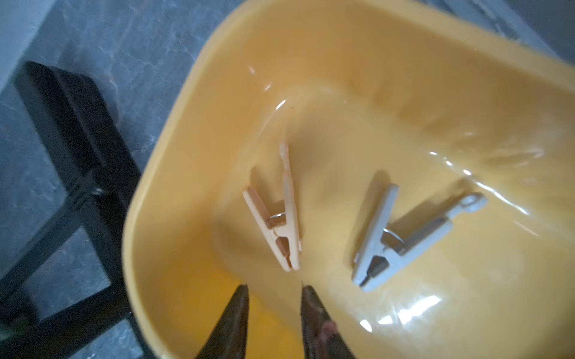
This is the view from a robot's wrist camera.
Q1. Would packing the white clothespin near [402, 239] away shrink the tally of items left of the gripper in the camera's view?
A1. no

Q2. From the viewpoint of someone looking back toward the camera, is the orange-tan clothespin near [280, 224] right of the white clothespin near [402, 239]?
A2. yes

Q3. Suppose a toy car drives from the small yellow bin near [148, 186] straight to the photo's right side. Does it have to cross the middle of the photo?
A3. yes

